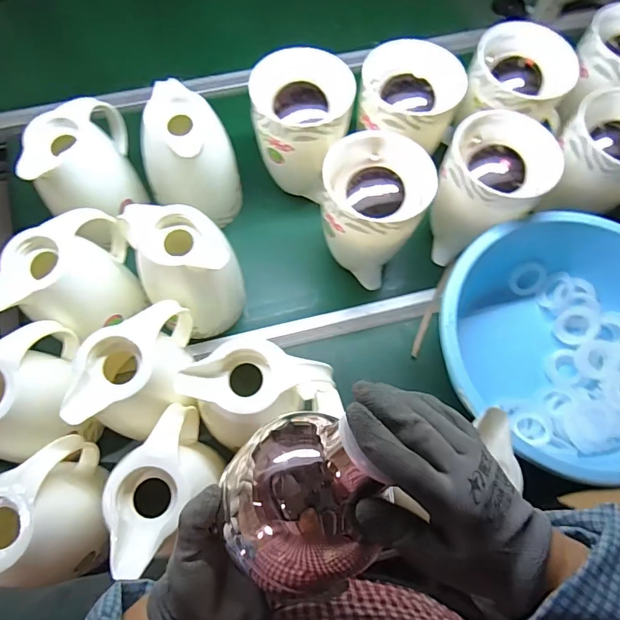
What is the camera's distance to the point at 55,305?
556 millimetres

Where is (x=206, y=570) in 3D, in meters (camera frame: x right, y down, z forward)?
(-0.079, 0.198, 0.317)

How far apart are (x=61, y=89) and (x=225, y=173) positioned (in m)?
0.705

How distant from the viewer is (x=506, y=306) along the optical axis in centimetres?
77.9

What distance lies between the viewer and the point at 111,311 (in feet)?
2.040

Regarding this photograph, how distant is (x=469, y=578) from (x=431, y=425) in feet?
0.308

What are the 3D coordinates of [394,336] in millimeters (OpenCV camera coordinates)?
(138, 46, 729)

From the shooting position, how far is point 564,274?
74.4cm

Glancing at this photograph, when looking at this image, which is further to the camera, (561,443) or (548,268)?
(548,268)

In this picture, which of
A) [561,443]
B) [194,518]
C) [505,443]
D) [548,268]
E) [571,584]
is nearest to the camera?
[571,584]

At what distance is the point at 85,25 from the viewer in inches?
42.59

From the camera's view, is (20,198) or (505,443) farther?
(20,198)

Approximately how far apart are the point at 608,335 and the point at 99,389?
78.1cm

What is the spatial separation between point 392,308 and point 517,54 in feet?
1.487

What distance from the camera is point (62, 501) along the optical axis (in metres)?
0.470

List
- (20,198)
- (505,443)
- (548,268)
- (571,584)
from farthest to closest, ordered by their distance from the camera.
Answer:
(20,198), (548,268), (505,443), (571,584)

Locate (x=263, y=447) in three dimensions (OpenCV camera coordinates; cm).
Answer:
(-3.5, 10.5, 32.6)

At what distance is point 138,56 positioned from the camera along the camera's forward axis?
3.821 ft

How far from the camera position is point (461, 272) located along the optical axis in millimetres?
627

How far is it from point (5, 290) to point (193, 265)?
0.766 ft

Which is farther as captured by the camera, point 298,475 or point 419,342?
point 419,342

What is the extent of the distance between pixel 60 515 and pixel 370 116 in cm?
67.9

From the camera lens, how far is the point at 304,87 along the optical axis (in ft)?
2.312
